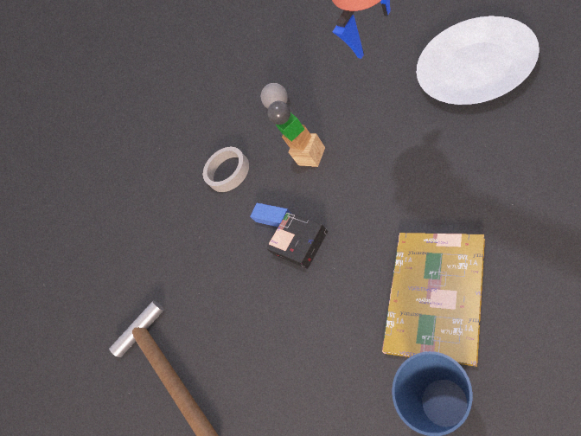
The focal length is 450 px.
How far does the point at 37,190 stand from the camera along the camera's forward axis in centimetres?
124.6

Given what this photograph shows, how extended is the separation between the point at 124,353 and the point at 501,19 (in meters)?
0.917

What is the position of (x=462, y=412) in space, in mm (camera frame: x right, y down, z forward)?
(218, 245, 551)

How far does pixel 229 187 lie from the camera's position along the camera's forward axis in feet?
3.020

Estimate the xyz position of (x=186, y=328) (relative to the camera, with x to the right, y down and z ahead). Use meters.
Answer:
(-0.183, 0.195, 0.814)

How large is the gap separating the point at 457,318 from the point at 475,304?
0.030 meters

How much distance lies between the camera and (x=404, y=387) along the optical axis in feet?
1.757

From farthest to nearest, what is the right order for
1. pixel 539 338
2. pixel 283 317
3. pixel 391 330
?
pixel 283 317 → pixel 391 330 → pixel 539 338

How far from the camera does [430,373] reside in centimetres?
56.1

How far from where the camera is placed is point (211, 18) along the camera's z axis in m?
1.285

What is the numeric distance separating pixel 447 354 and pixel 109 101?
113.7cm

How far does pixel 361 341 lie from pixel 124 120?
2.944 feet

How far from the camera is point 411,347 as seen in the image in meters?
0.606

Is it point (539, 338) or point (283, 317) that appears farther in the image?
point (283, 317)

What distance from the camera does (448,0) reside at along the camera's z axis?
910mm

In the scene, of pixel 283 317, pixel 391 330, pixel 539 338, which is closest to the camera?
pixel 539 338

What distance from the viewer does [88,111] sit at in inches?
52.42

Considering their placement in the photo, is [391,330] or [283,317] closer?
[391,330]

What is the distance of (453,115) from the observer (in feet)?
2.530

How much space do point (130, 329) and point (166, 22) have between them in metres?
0.962

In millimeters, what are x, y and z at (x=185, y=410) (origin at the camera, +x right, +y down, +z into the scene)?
(-160, 296, 708)

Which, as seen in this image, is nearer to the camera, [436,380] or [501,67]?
[436,380]

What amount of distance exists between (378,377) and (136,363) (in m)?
0.447
